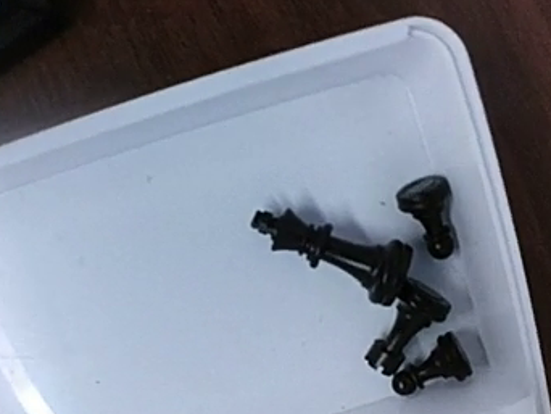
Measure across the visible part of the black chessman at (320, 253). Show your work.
Real size ≈ 4.1 cm
Endpoints: (271, 239), (407, 278)
Apparent size = sqrt((407 - 271)^2 + (278 - 239)^2) = 141 px
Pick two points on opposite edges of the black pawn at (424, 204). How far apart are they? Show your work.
Real size ≈ 2.2 cm
Endpoints: (422, 178), (429, 252)
Apparent size = sqrt((429 - 422)^2 + (252 - 178)^2) = 74 px
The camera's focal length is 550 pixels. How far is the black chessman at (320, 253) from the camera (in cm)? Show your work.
Distance = focal length * real size / apparent size = 550 * 4.1 / 141 = 16.0 cm
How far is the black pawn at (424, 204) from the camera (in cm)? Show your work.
Distance = focal length * real size / apparent size = 550 * 2.2 / 74 = 16.4 cm
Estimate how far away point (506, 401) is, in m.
0.133
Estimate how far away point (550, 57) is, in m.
0.170
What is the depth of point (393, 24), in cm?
12.7
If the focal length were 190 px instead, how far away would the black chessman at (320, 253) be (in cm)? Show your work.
Distance = focal length * real size / apparent size = 190 * 4.1 / 141 = 5.5 cm
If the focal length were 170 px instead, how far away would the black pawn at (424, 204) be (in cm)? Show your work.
Distance = focal length * real size / apparent size = 170 * 2.2 / 74 = 5.1 cm
